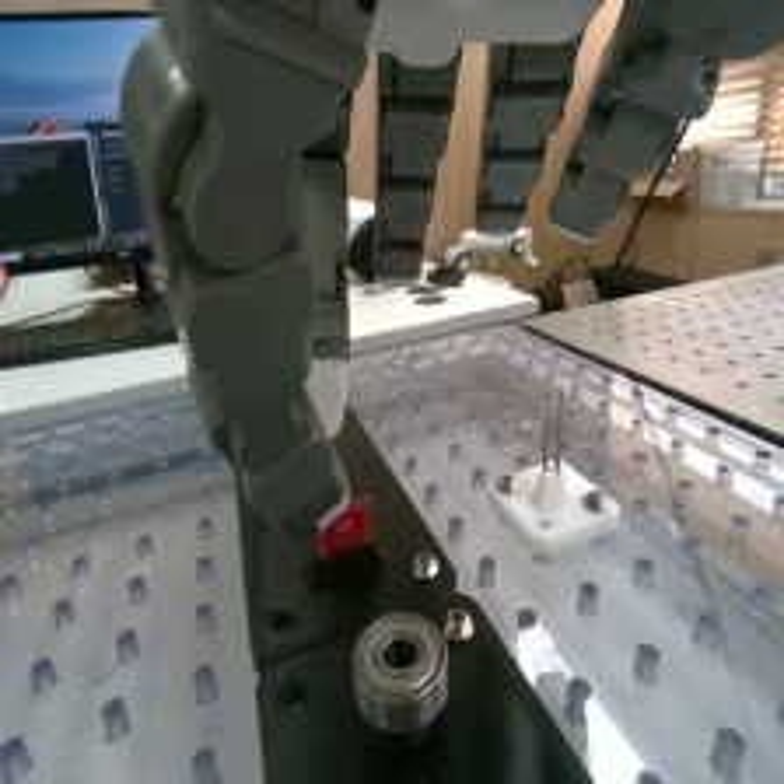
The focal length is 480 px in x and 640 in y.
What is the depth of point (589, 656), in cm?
14.1
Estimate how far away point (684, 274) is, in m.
2.676
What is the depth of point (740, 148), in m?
2.444
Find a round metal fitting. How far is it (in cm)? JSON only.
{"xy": [400, 663], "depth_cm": 12.0}
